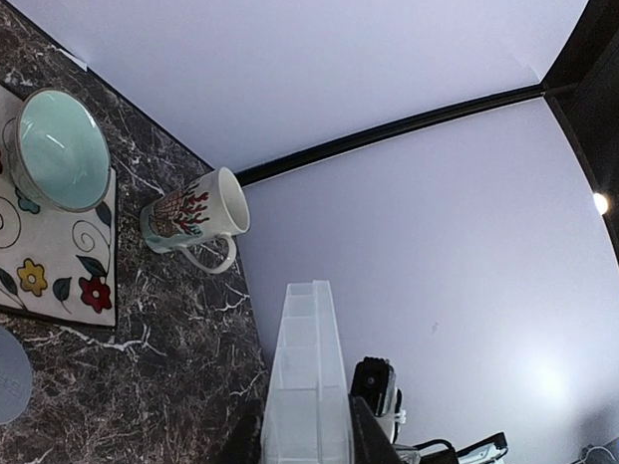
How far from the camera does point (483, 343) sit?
2.317 ft

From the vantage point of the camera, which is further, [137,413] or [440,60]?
[440,60]

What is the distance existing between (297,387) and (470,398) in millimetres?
790

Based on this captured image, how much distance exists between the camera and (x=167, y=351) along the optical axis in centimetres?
41.2

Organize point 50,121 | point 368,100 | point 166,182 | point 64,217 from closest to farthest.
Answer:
1. point 50,121
2. point 64,217
3. point 166,182
4. point 368,100

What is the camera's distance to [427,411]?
0.70 metres

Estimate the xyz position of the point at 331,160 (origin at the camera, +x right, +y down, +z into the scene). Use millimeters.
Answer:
(58, -188, 892)

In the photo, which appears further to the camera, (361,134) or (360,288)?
(361,134)

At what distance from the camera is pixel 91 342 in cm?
28.9

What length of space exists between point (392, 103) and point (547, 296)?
0.61 meters

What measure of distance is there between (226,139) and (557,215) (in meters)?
0.84

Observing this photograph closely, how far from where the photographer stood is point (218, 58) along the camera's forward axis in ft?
1.63

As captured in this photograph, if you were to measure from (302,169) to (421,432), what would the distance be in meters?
0.74

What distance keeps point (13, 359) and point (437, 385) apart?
0.80m

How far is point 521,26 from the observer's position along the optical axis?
54.2 cm

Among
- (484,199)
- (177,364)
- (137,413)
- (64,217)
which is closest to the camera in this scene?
(64,217)

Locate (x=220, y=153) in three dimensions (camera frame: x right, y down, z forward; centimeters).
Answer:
(-21.1, -18.7, 78.6)

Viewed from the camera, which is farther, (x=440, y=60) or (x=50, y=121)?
(x=440, y=60)

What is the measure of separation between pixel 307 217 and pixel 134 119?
1.632ft

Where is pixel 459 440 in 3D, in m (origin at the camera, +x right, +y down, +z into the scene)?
(0.362, 0.499, 0.663)

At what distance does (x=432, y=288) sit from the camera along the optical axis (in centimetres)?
76.4

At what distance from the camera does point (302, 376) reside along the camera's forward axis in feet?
0.30

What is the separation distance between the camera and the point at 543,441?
0.60 meters
